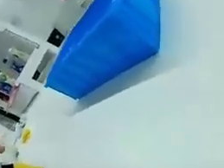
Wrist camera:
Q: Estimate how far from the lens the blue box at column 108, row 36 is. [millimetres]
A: 208 millimetres.
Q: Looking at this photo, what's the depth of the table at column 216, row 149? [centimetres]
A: 10 centimetres.
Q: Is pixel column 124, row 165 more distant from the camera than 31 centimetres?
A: No.
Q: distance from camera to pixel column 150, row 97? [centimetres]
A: 18 centimetres.
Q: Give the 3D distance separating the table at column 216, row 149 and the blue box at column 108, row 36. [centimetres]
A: 16 centimetres.
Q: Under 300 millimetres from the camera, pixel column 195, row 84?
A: Yes.
